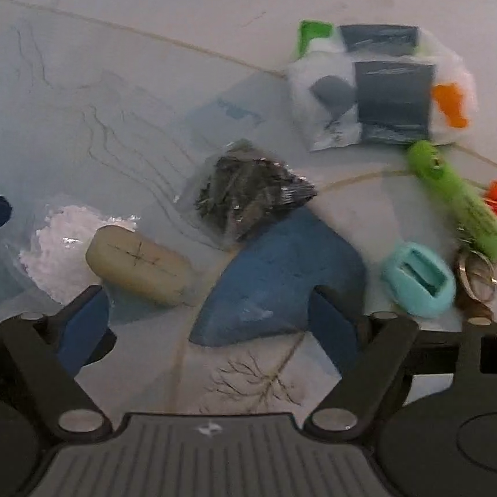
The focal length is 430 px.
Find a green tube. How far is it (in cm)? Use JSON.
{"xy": [464, 203], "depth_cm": 19.5}
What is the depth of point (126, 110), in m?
0.287
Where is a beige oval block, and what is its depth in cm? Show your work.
Location: (138, 263)
Edges: (132, 294), (154, 242)
Apparent span = √((154 − 132)² + (294 − 242)²) = 56 px
Physical span ≈ 2.6 cm
Depth = focal length × physical span / apparent span = 430 × 2.6 / 56 = 20.0 cm
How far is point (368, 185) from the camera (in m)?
0.234
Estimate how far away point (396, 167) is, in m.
0.237
